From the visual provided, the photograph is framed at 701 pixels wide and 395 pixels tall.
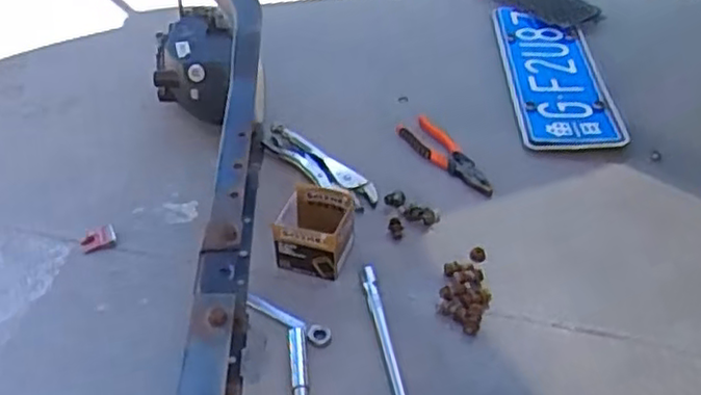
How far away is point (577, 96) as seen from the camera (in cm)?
117.2

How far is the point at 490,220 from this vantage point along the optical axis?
978 millimetres

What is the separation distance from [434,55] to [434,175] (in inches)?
12.02

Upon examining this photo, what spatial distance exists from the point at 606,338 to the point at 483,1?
0.780 metres

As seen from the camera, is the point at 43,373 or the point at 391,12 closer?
the point at 43,373

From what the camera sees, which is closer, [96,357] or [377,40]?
[96,357]

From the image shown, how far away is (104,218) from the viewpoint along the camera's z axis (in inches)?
39.61

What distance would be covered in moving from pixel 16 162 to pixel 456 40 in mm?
761

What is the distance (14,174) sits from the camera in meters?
1.067

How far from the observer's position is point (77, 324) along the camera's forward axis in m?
0.852

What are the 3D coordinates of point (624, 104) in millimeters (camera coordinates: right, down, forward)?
(449, -152, 1172)

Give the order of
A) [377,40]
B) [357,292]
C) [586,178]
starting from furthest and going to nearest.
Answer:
[377,40] → [586,178] → [357,292]

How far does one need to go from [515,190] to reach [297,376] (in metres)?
0.426

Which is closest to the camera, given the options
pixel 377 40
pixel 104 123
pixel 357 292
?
pixel 357 292

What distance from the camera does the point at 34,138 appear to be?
3.714 ft

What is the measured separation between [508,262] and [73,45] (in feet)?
2.954

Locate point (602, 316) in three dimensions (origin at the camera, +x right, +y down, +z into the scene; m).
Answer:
(0.304, 0.143, 0.863)

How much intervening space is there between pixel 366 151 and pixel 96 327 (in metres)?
0.486

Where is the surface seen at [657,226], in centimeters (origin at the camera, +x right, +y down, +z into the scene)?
(41.7, 3.9, 97.2)

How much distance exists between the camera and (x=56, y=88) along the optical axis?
121.6cm

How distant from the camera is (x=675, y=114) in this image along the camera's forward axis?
115.7 cm

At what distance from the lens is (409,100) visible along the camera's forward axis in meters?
1.212

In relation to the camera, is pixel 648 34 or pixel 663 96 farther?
pixel 648 34
